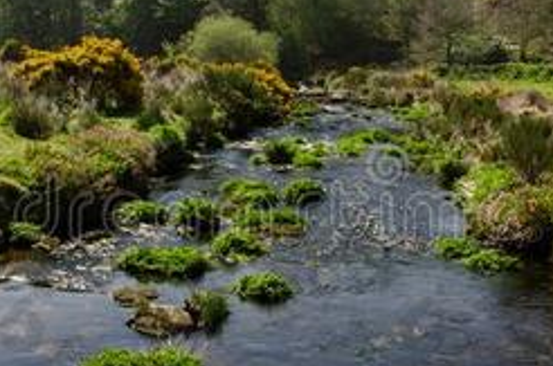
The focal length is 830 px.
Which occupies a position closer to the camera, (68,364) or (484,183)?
(68,364)

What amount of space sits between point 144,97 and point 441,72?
1339 inches

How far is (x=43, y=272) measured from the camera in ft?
61.7

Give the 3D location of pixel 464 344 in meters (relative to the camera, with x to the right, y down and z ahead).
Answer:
(3.39, 2.92, 15.02)

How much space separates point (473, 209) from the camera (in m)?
23.6

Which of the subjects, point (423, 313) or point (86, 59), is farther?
point (86, 59)

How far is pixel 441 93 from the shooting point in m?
47.8

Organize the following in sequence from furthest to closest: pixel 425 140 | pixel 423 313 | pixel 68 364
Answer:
pixel 425 140
pixel 423 313
pixel 68 364

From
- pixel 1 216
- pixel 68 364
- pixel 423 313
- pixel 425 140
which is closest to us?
pixel 68 364

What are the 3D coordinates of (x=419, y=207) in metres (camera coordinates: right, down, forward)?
(4.34, 0.75, 25.26)

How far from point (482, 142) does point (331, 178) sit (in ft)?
21.8

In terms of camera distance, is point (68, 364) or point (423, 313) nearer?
point (68, 364)

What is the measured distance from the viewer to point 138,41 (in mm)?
78289

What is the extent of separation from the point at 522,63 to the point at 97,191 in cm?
4999

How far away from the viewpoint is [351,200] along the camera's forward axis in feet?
85.2

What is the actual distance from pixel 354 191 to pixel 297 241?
594 cm

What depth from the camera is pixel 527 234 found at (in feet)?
67.6

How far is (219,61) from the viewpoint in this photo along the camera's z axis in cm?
5726

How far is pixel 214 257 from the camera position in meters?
20.1

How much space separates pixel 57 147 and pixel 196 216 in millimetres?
6212

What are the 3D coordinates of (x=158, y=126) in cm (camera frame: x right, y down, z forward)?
(-462, -221, 3263)

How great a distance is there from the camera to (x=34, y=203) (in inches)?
884

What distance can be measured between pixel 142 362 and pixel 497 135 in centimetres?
2120
